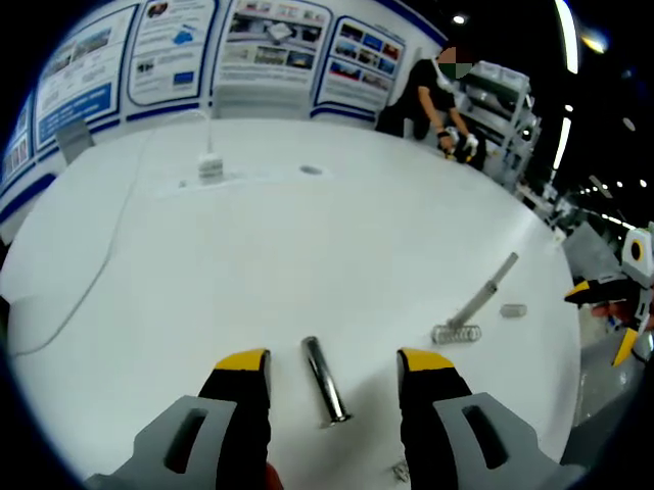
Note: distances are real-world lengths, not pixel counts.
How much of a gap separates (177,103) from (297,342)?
79.25 inches

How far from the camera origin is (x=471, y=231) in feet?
1.141

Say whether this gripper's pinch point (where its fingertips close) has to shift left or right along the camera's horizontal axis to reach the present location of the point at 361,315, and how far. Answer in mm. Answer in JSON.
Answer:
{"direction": "right", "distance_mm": 20}

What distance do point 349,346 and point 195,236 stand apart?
0.562ft

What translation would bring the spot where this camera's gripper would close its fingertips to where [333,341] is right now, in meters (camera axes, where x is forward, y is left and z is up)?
(0.025, 0.001, -0.005)

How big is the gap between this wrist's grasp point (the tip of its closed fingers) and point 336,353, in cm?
2.2

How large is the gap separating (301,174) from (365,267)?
0.212 metres

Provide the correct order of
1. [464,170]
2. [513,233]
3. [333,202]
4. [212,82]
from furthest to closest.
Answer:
1. [212,82]
2. [464,170]
3. [513,233]
4. [333,202]

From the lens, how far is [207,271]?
0.518 ft

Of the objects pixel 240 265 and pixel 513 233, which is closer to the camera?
pixel 240 265

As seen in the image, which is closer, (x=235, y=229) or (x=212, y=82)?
(x=235, y=229)

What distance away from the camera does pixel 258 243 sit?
7.72 inches

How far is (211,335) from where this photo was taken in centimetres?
12.0

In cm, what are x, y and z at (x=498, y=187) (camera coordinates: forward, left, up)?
(107.5, -110.8, 41.5)

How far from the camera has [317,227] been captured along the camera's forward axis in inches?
9.29

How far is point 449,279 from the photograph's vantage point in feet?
0.728

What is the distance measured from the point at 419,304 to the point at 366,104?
2.558m

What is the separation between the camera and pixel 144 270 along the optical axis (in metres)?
0.136

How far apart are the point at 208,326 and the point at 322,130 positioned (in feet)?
2.518

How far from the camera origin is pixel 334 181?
347 mm

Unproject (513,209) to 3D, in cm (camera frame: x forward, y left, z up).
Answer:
(71.3, -83.2, 18.3)

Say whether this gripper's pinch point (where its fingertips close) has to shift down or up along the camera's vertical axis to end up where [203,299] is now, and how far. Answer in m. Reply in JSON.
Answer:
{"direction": "up", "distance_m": 0.022}

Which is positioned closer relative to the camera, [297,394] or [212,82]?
[297,394]

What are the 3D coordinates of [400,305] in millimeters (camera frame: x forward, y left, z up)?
(178, -60, -48)

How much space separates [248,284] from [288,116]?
34.72 inches

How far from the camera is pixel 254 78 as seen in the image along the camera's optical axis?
133.9cm

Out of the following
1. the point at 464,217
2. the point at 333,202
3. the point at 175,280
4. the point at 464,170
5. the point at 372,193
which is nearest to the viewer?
the point at 175,280
